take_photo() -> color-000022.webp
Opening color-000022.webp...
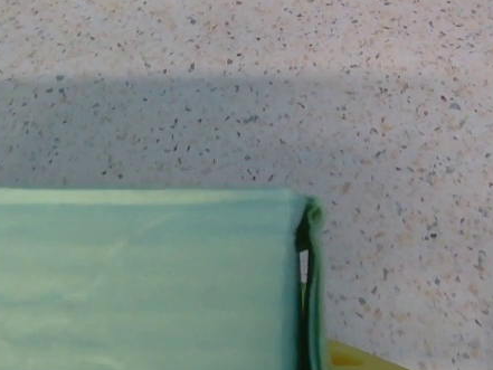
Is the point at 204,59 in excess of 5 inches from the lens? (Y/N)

Y

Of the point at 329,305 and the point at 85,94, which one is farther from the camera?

the point at 85,94

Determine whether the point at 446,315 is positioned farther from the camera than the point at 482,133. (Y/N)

N

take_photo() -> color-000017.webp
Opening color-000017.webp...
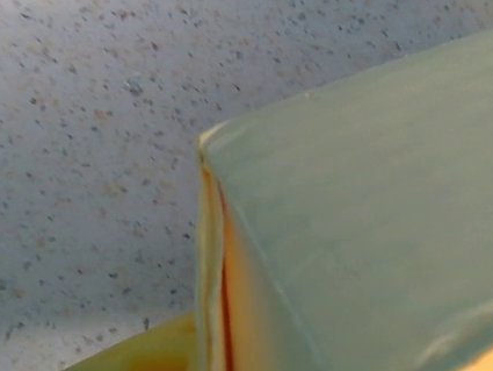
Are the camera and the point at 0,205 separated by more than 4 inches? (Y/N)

Y

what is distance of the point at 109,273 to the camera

approximately 6.7 inches

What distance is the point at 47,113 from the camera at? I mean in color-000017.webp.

approximately 7.0 inches

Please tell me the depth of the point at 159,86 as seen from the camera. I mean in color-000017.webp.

approximately 7.4 inches

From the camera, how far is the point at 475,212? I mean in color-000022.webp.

approximately 7.3 inches

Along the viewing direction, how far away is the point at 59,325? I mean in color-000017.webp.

approximately 6.5 inches

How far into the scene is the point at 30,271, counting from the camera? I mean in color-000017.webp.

approximately 6.5 inches

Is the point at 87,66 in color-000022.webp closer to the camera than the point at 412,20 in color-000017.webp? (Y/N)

N

